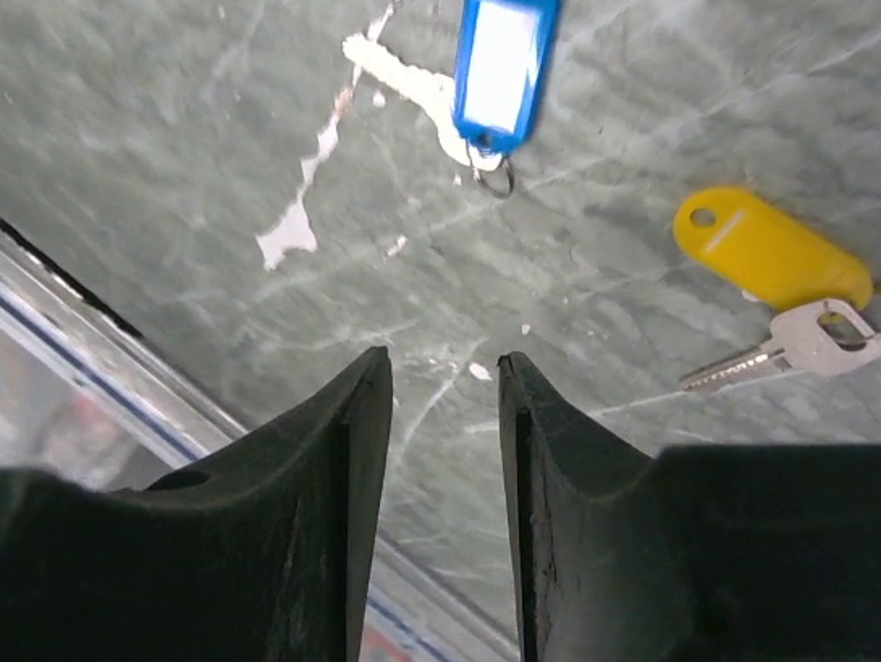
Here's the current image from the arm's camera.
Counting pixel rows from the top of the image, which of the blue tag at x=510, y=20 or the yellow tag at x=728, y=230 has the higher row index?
the yellow tag

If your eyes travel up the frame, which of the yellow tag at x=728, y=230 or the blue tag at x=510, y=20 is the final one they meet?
the blue tag

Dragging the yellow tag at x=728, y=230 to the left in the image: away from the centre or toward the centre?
toward the centre

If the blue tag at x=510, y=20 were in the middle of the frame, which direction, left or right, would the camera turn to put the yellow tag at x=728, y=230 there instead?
right

